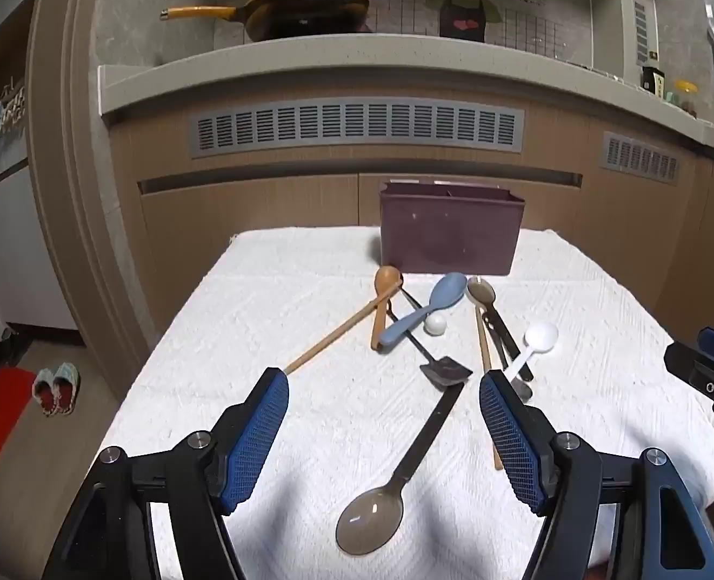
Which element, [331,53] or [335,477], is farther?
[331,53]

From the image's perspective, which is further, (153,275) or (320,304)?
(153,275)

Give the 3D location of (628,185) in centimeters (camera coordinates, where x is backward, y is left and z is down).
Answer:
(-52.5, -59.1, -23.0)

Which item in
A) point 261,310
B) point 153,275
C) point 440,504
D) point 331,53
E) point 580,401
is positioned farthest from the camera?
point 153,275

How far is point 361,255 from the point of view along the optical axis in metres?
0.49

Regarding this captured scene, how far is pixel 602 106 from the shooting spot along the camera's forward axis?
447mm

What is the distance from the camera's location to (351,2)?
53.1cm

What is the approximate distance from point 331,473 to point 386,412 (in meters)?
0.07

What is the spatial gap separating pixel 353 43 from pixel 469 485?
563 millimetres

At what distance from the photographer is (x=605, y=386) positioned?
23.9 centimetres

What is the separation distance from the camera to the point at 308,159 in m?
0.53

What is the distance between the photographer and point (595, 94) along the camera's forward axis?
418 mm

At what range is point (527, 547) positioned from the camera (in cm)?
13.6

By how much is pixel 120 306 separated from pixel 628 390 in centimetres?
82.8

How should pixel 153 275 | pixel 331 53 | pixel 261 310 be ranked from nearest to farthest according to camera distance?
pixel 261 310, pixel 331 53, pixel 153 275

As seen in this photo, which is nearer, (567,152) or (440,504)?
(440,504)

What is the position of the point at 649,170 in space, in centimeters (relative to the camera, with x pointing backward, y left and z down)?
(-49.9, -66.0, -27.4)

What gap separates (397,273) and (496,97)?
0.37 metres

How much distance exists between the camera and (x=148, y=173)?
21.02 inches

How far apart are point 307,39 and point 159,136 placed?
0.32 metres

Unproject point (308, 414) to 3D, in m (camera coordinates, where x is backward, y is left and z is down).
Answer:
(-0.245, 0.038, 0.096)

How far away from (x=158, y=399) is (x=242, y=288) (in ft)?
0.64

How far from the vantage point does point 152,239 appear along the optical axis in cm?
60.5
